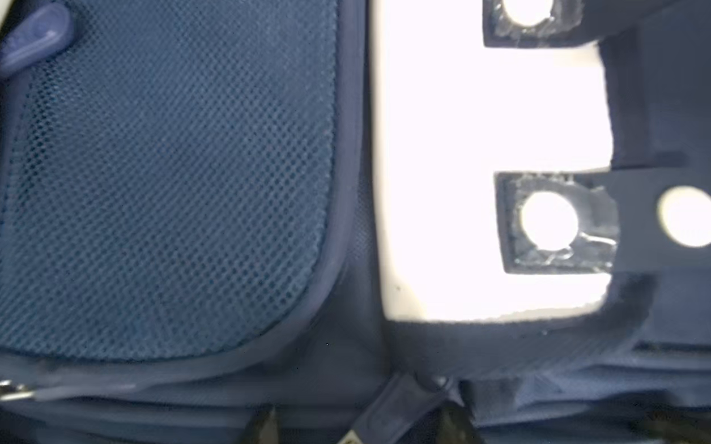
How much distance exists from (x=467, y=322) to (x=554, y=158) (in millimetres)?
41

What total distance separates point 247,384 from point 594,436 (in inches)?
3.48

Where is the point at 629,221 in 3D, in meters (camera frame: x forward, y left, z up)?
(0.085, -0.061, 0.000)

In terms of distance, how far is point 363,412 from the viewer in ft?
0.327

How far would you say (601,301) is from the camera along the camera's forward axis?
0.291 ft

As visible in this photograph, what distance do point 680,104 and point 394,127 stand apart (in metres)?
0.072

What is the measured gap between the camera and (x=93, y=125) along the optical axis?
0.095 metres

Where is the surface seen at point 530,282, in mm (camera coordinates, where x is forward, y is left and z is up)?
(90, -41, -13)

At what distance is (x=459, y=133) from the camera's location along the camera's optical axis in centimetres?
9.2

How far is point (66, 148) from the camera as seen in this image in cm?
9.4

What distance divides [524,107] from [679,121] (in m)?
0.040

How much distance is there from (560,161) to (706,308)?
5.2cm

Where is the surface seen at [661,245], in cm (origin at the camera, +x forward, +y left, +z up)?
(8.5, -6.8, -0.5)

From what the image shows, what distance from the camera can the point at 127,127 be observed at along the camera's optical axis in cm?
9.4

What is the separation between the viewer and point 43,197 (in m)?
0.093

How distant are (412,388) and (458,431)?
15mm

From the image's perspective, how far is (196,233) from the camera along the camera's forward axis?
91 mm

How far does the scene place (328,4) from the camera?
0.304 ft
